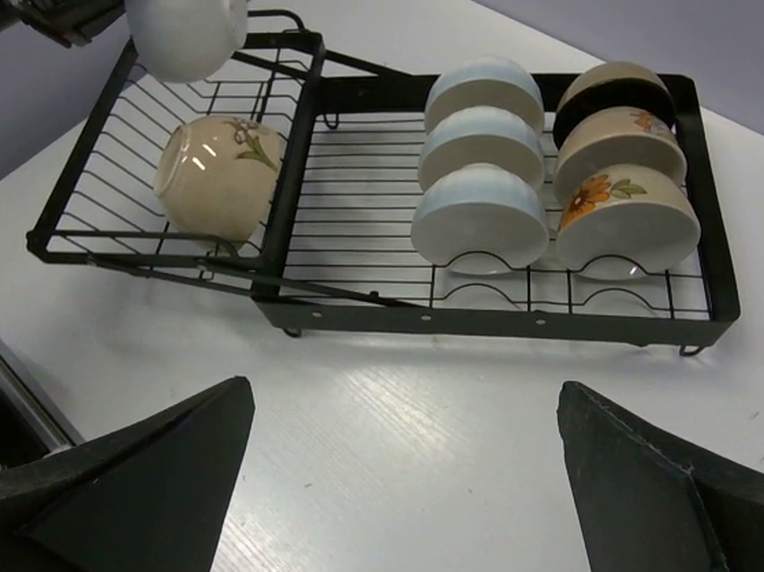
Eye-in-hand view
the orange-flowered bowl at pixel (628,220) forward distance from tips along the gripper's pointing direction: 25.8 centimetres
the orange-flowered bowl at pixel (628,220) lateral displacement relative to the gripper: right: 16.8 centimetres
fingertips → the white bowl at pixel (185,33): 38.4 centimetres
